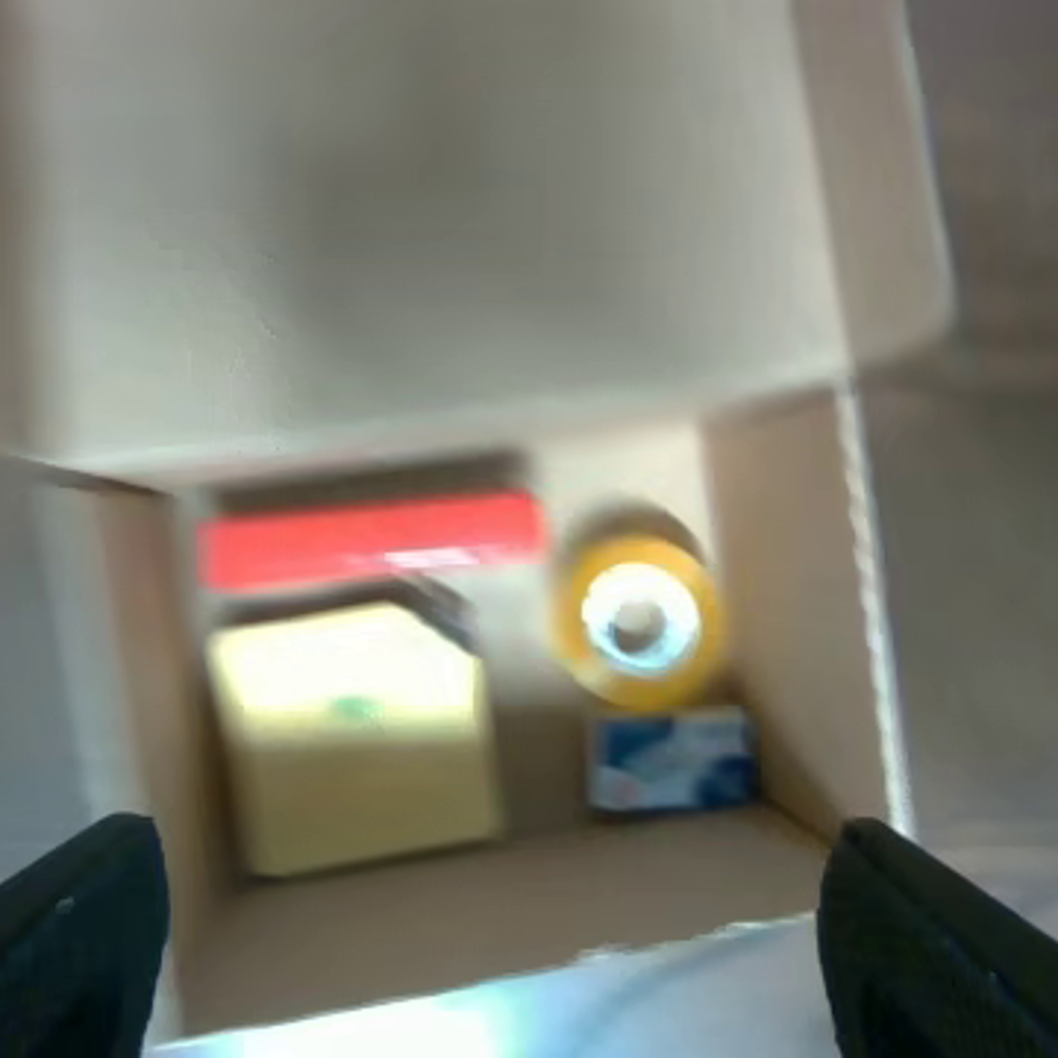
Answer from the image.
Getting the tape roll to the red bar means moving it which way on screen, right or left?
Left.
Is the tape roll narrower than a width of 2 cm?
No.
